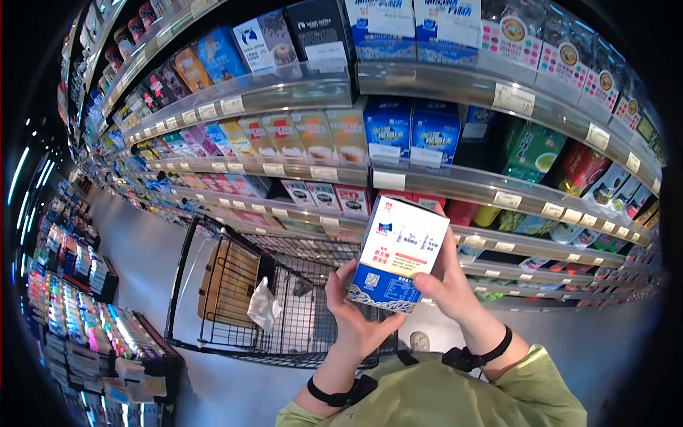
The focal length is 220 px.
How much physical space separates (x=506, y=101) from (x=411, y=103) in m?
0.170

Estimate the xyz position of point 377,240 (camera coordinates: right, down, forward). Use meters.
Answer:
(0.035, 0.024, 0.225)

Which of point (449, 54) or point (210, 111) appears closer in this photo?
point (449, 54)

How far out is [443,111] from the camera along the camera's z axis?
1.028 ft

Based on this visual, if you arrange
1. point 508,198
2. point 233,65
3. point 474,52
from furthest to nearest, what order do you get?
point 508,198 > point 233,65 > point 474,52

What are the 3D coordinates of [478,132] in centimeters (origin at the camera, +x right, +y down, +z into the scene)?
(30.1, -18.8, 39.2)

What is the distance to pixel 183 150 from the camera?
2.010 ft

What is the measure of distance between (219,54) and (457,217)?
672 mm

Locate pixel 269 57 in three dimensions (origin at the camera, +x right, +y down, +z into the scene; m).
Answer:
(-0.120, -0.257, 0.270)

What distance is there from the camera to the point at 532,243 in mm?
520

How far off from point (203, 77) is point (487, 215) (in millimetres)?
775

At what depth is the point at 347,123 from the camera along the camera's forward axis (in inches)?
14.83

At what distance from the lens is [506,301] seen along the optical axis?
1.076 meters

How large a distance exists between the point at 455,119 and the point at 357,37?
0.203 m

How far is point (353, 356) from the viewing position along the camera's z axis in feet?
0.834

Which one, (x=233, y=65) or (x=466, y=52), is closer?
(x=466, y=52)

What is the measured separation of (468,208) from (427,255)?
332 mm

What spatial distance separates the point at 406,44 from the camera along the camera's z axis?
206mm

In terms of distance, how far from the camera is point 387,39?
208 millimetres

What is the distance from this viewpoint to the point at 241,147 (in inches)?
20.17

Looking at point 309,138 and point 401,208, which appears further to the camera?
point 309,138

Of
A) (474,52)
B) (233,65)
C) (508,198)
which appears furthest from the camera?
(508,198)

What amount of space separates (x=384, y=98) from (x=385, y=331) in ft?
1.223
